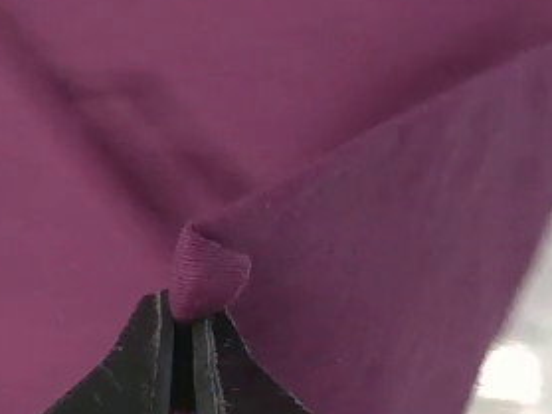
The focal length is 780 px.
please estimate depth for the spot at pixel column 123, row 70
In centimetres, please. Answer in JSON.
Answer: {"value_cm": 35.3}
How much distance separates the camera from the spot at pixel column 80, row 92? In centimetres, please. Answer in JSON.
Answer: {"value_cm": 36.0}
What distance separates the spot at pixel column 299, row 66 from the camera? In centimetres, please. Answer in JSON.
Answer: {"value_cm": 32.8}
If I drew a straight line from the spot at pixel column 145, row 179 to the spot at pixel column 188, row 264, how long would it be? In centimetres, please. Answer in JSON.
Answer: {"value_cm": 22.4}
